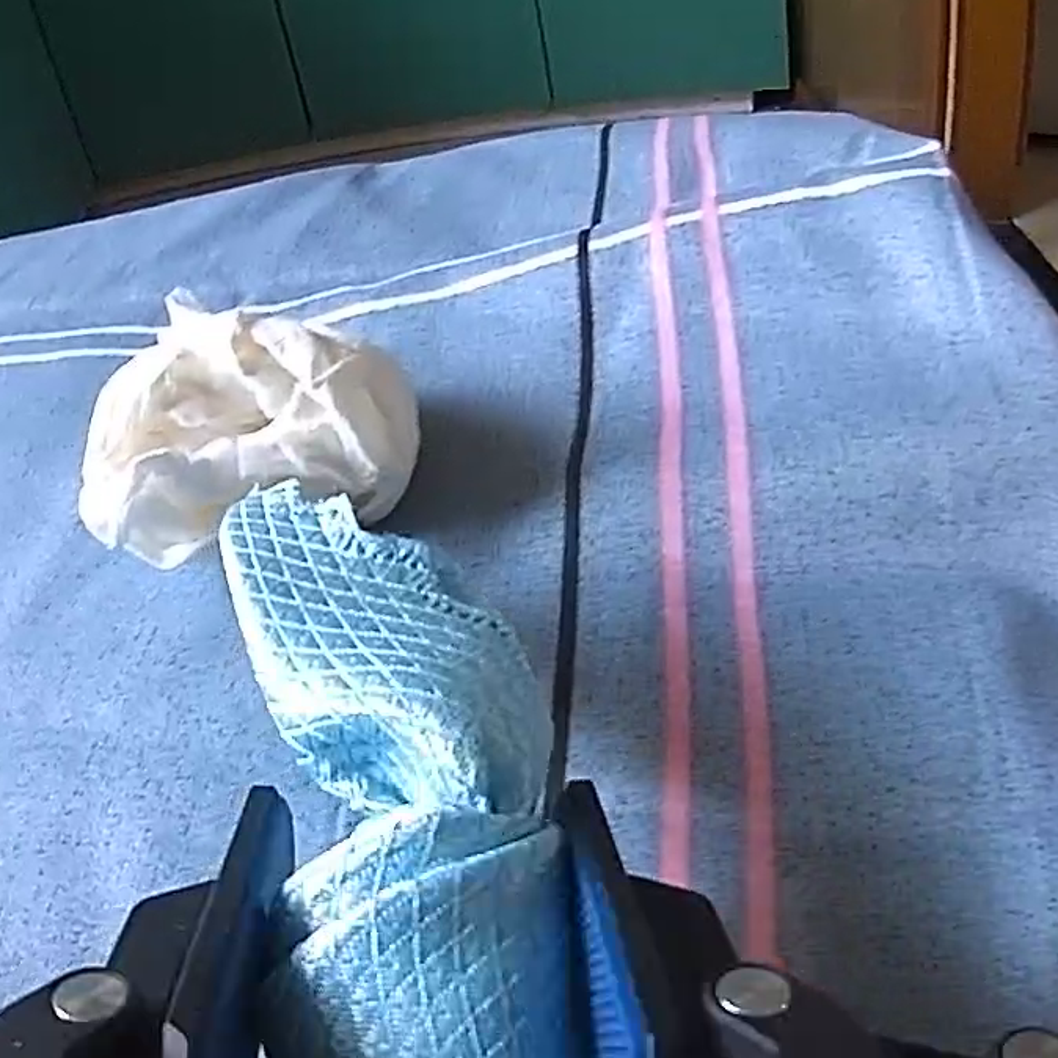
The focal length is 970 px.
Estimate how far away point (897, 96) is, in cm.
103.9
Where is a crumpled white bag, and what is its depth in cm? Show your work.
Position in the image: (253, 448)
Edge pixels: (93, 409), (406, 490)
Size in the image = sqrt((406 - 93)**2 + (490 - 409)**2) = 323 px
Real size ~ 6.8 cm
Depth = focal length * real size / size in the image = 970 * 6.8 / 323 = 20.4 cm
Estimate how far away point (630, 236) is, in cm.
24.4
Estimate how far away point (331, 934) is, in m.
0.091
